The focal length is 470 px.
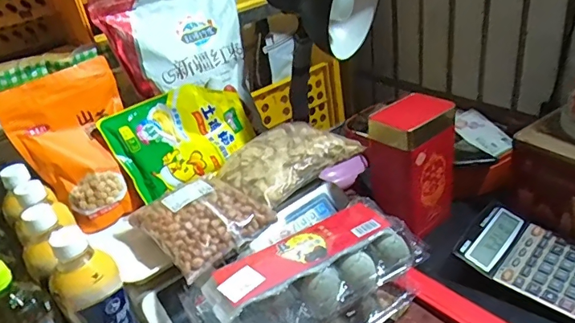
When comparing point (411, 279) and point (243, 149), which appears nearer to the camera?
point (411, 279)

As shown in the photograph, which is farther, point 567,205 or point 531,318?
point 567,205

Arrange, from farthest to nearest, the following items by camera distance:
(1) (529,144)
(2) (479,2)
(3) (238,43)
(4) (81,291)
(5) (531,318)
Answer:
(2) (479,2) > (3) (238,43) > (1) (529,144) > (5) (531,318) > (4) (81,291)

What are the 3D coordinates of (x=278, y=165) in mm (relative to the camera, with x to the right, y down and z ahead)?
(-13, 6, 642)

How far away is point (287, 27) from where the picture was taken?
2.978ft

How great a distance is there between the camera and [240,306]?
0.440 metres

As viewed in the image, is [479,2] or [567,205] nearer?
[567,205]

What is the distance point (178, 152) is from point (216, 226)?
0.184 metres

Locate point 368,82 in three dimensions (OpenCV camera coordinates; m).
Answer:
(0.195, -0.192, 1.131)

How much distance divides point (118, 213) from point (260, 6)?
50.6 cm

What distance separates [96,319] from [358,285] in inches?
10.55

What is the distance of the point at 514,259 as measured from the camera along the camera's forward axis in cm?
58.2

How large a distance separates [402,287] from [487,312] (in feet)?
0.321

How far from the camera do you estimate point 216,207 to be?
55.8 centimetres

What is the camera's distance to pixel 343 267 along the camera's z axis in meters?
0.487

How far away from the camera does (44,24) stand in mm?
855

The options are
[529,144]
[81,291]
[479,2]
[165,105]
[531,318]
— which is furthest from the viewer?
[479,2]

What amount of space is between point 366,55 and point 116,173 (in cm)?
66.7

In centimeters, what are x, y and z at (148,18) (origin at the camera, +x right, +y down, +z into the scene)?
(-21.3, -22.0, 71.6)

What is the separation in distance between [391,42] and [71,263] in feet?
2.631

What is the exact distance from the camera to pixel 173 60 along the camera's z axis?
2.335ft

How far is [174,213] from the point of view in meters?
0.564

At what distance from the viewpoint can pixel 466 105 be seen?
91.5 centimetres
